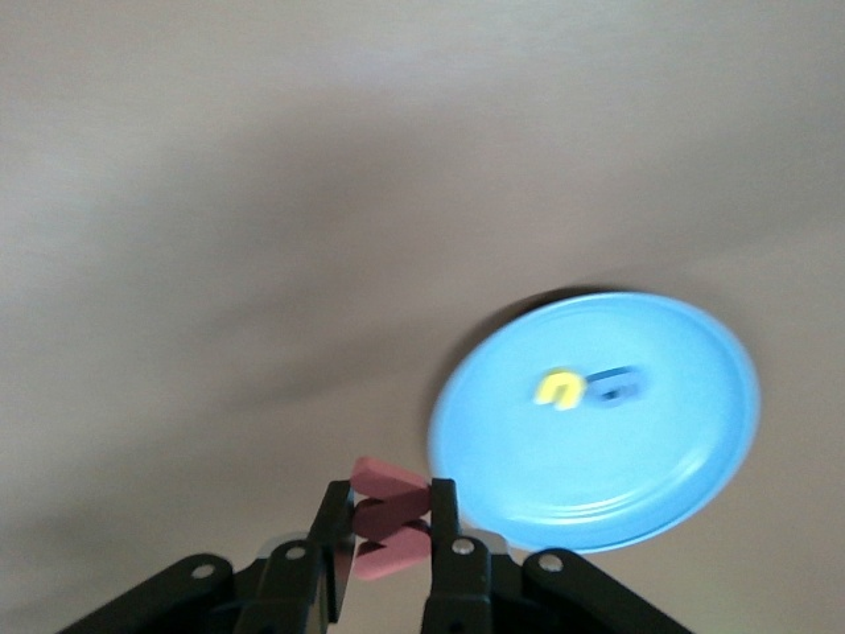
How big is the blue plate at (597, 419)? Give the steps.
Physical size: about 20.0 cm
Edge pixels: (431, 459), (757, 386)
Apparent size = sqrt((757 - 431)^2 + (459 - 386)^2) = 334 px
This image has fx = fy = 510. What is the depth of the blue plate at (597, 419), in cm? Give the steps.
Depth = focal length * physical size / apparent size = 510 * 20.0 / 334 = 30.5 cm
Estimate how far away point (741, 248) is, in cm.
28.7
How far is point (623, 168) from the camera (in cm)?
26.9
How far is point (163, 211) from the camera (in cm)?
27.8
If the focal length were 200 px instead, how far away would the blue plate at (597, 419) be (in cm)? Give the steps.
Depth = focal length * physical size / apparent size = 200 * 20.0 / 334 = 12.0 cm
